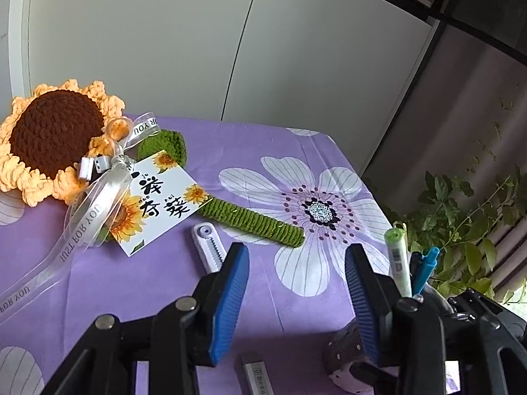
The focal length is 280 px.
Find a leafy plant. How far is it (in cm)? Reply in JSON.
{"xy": [443, 222], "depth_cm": 56.7}
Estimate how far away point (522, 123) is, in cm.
54.6
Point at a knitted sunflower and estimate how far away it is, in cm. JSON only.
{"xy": [68, 108], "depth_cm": 23.1}
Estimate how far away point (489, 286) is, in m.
0.547
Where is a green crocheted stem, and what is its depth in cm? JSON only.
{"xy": [219, 209], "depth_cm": 28.6}
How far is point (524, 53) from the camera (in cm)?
46.8
